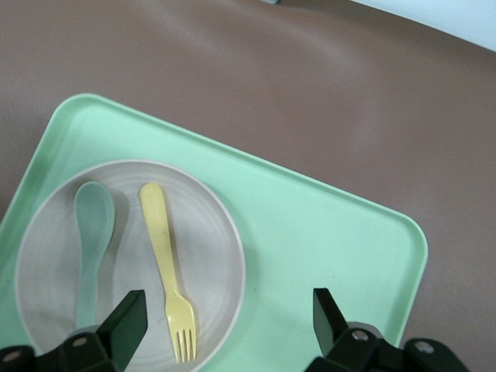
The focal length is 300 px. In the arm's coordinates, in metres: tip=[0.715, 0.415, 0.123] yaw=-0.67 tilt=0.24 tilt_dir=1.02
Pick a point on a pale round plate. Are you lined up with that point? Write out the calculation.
Pale round plate: pixel (207, 248)
Where the gripper would land: (239, 270)
Offset right in the picture ≈ -0.031 m
Offset up in the picture ≈ 0.017 m
Picture right, in the arm's axes = (cos(yaw), sin(yaw)) = (cos(-0.67), sin(-0.67)) = (0.784, -0.621)
Picture up, in the arm's axes = (-sin(yaw), cos(yaw)) = (0.621, 0.784)
Move = offset right × picture right + offset up × picture up = -0.031 × (0.784, -0.621) + 0.017 × (0.621, 0.784) = (-0.014, 0.033) m
Goal = tip + move = (0.715, 0.415) + (-0.014, 0.033) = (0.701, 0.448) m
Distance to move = √((-0.014)² + 0.033²) = 0.036 m
Lined up (within 0.02 m)? 0.036 ≥ 0.02, so no
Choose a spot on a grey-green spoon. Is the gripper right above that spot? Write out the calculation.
Grey-green spoon: pixel (94, 201)
Where the gripper would land: (239, 270)
Offset right in the picture ≈ -0.128 m
Offset up in the picture ≈ 0.060 m
Picture right, in the arm's axes = (cos(yaw), sin(yaw)) = (cos(-0.67), sin(-0.67)) = (0.784, -0.621)
Picture up, in the arm's axes = (-sin(yaw), cos(yaw)) = (0.621, 0.784)
Move = offset right × picture right + offset up × picture up = -0.128 × (0.784, -0.621) + 0.060 × (0.621, 0.784) = (-0.063, 0.127) m
Goal = tip + move = (0.715, 0.415) + (-0.063, 0.127) = (0.652, 0.542) m
Distance to move = √((-0.063)² + 0.127²) = 0.142 m
Lined up (within 0.02 m)? 0.142 ≥ 0.02, so no
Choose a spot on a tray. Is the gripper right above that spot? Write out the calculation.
Tray: pixel (311, 234)
Where the gripper would land: (239, 270)
Offset right in the picture ≈ 0.067 m
Offset up in the picture ≈ 0.029 m
Picture right, in the arm's axes = (cos(yaw), sin(yaw)) = (cos(-0.67), sin(-0.67)) = (0.784, -0.621)
Picture up, in the arm's axes = (-sin(yaw), cos(yaw)) = (0.621, 0.784)
Move = offset right × picture right + offset up × picture up = 0.067 × (0.784, -0.621) + 0.029 × (0.621, 0.784) = (0.071, -0.019) m
Goal = tip + move = (0.715, 0.415) + (0.071, -0.019) = (0.786, 0.396) m
Distance to move = √(0.071² + (-0.019)²) = 0.073 m
Lined up (within 0.02 m)? 0.073 ≥ 0.02, so no
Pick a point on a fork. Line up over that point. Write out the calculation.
Fork: pixel (180, 314)
Where the gripper would land: (239, 270)
Offset right in the picture ≈ -0.055 m
Offset up in the picture ≈ -0.041 m
Picture right, in the arm's axes = (cos(yaw), sin(yaw)) = (cos(-0.67), sin(-0.67)) = (0.784, -0.621)
Picture up, in the arm's axes = (-sin(yaw), cos(yaw)) = (0.621, 0.784)
Move = offset right × picture right + offset up × picture up = -0.055 × (0.784, -0.621) + (-0.041) × (0.621, 0.784) = (-0.069, 0.002) m
Goal = tip + move = (0.715, 0.415) + (-0.069, 0.002) = (0.646, 0.417) m
Distance to move = √((-0.069)² + 0.002²) = 0.069 m
Lined up before the move (within 0.02 m)? 0.069 ≥ 0.02, so no
